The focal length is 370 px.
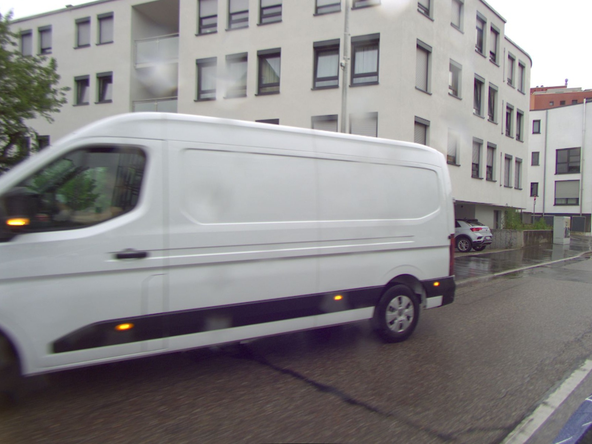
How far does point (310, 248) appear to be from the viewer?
3891 millimetres

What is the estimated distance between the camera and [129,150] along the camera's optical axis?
3231 mm

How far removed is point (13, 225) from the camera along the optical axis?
270 centimetres

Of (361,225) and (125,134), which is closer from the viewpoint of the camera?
(125,134)

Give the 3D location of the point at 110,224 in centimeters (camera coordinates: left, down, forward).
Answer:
(153, 2, 308)

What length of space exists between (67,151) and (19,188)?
43 cm

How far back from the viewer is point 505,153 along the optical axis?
66.1 feet

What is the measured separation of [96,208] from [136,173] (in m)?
0.52

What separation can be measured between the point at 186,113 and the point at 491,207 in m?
20.9

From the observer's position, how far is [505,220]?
19961mm

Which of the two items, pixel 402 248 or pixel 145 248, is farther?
pixel 402 248

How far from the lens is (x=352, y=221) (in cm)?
414

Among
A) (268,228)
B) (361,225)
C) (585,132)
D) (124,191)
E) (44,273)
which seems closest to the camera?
(44,273)

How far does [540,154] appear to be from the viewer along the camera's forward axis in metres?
34.3

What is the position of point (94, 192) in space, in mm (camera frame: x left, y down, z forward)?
(1659, -231, 3052)

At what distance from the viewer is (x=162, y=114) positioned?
332 centimetres

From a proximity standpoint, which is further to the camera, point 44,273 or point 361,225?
point 361,225

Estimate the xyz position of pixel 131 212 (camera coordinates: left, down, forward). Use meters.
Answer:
(1.41, -0.08, 3.19)

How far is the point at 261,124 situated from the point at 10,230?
2.25 m

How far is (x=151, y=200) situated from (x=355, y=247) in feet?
7.16

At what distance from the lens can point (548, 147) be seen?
33798 mm

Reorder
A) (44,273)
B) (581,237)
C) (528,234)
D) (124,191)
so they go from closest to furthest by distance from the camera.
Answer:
1. (44,273)
2. (124,191)
3. (528,234)
4. (581,237)

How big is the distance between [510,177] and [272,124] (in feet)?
70.7
